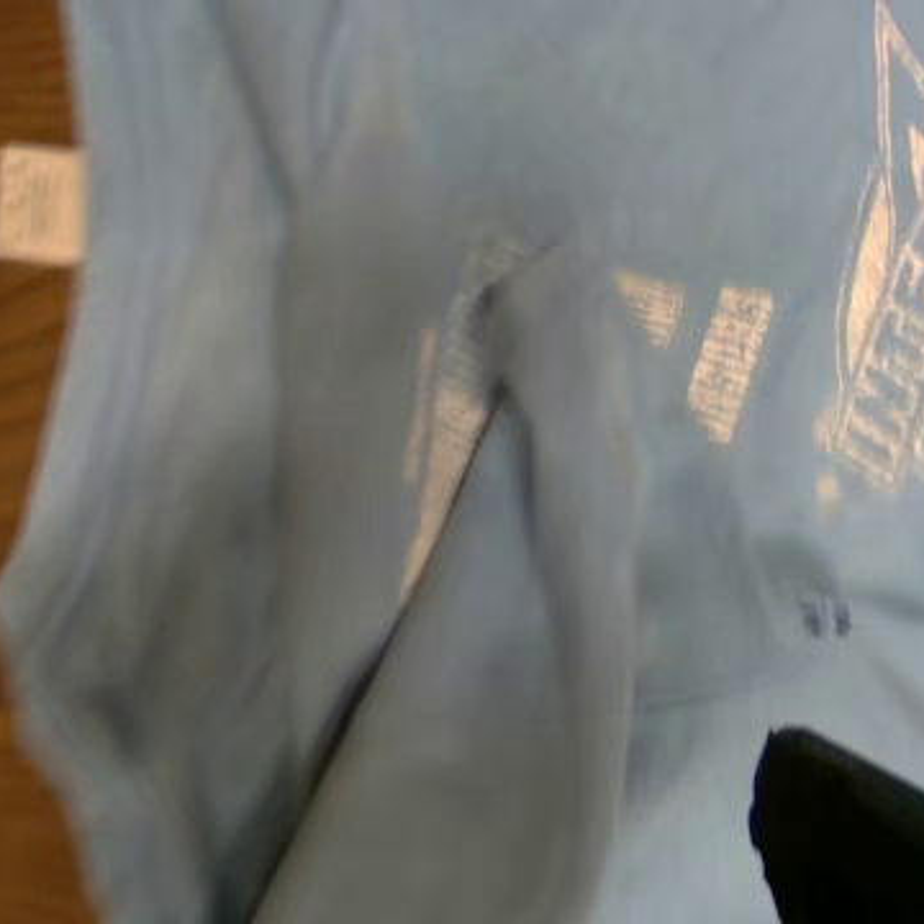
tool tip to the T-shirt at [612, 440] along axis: 4.2 inches
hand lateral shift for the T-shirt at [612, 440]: right 2.3 inches
